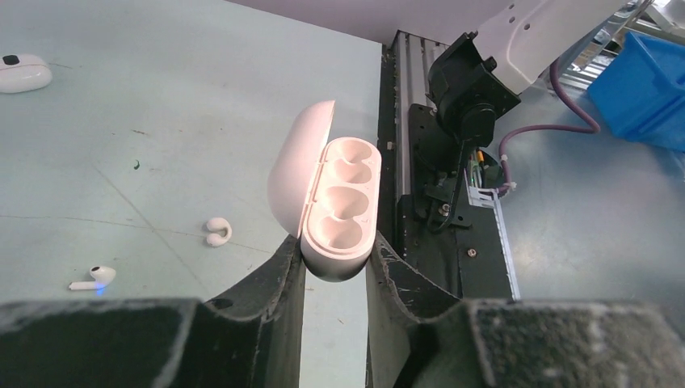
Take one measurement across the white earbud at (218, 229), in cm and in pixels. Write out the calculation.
Physical size ~ 2.7 cm
Edges: (218, 217), (218, 246)
Size in the image = 246 - 217 = 29 px
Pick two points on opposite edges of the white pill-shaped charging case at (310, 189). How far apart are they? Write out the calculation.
Physical size ~ 4.0 cm
Edges: (267, 186), (378, 194)
Size in the image = sqrt((378 - 267)**2 + (194 - 186)**2) = 111 px
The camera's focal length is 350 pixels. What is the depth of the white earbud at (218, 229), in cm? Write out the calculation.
Depth = focal length * physical size / size in the image = 350 * 2.7 / 29 = 32.6 cm
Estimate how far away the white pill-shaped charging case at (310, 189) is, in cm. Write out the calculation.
Depth = focal length * physical size / size in the image = 350 * 4.0 / 111 = 12.6 cm
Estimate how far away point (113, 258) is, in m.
0.293
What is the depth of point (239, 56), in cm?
49.2
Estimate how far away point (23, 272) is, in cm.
27.1
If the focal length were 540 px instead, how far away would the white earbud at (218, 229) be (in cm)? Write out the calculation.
Depth = focal length * physical size / size in the image = 540 * 2.7 / 29 = 50.3 cm
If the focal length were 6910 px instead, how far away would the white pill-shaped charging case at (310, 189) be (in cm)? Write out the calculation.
Depth = focal length * physical size / size in the image = 6910 * 4.0 / 111 = 249.0 cm
